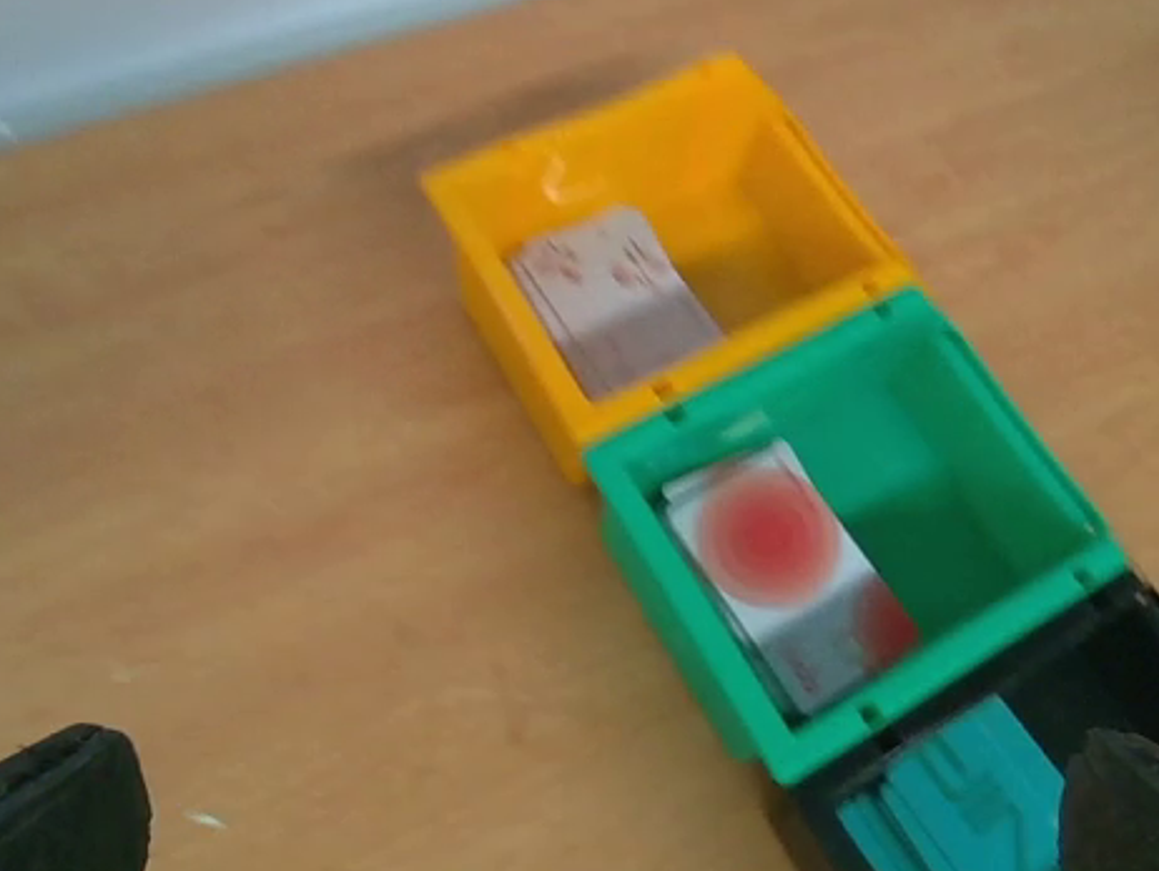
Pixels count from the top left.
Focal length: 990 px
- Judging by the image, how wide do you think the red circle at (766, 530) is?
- Edge to edge, the red circle at (766, 530) spans 5.2cm.
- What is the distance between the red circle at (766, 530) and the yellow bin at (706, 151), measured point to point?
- Going straight from the red circle at (766, 530) to the yellow bin at (706, 151) covers 17.5cm.
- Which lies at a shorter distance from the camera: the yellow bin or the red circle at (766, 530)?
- Looking at the yellow bin and the red circle at (766, 530), the camera sits closer to the red circle.
